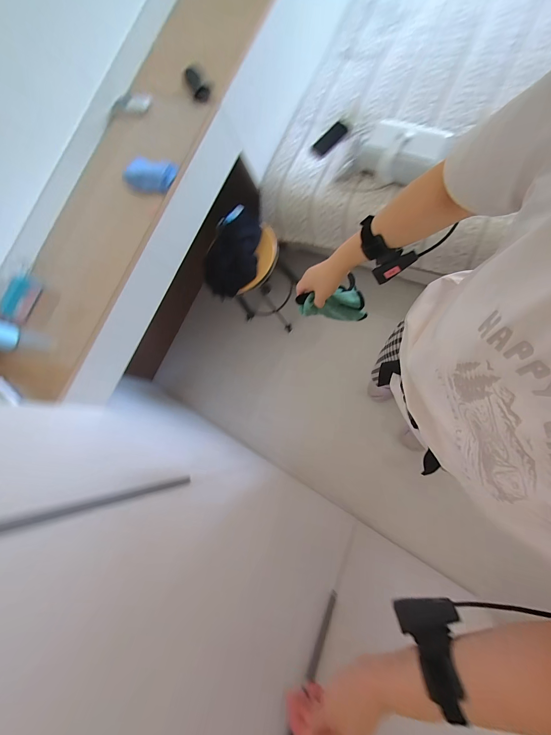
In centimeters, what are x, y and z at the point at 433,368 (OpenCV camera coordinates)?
(16.3, 0.1, 29.5)

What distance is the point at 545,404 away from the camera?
197mm

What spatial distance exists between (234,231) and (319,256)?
19.84 inches

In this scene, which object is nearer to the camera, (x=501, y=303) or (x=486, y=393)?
(x=501, y=303)

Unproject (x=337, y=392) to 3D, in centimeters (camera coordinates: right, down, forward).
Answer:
(27.9, 11.2, 128.3)

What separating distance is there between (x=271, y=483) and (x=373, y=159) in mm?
1211

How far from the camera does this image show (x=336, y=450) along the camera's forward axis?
124.0 centimetres

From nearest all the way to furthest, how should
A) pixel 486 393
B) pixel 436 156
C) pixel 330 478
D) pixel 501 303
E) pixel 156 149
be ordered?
1. pixel 501 303
2. pixel 486 393
3. pixel 436 156
4. pixel 156 149
5. pixel 330 478

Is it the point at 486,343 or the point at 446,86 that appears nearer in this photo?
the point at 486,343

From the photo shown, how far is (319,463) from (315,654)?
0.757m

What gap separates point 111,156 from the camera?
1.027 meters

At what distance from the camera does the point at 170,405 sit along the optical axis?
130.9cm

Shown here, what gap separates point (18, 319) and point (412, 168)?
135.2cm

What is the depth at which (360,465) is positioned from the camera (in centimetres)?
120.7

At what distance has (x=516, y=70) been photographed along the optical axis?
0.848m

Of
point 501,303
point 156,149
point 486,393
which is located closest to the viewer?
point 501,303

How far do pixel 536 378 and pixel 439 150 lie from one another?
38.75 inches

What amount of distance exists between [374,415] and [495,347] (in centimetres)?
108.3

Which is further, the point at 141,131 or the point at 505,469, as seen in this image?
the point at 141,131

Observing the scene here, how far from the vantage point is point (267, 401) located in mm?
1293

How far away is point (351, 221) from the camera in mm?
1024

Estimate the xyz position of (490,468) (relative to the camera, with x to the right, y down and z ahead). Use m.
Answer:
(0.184, 0.086, 0.244)

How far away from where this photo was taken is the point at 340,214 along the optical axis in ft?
3.337
